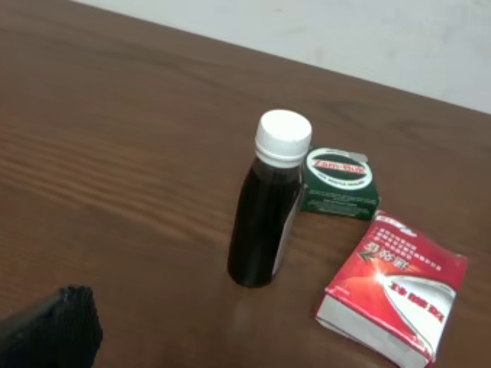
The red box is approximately 0.066 m in width.
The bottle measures 0.034 m across.
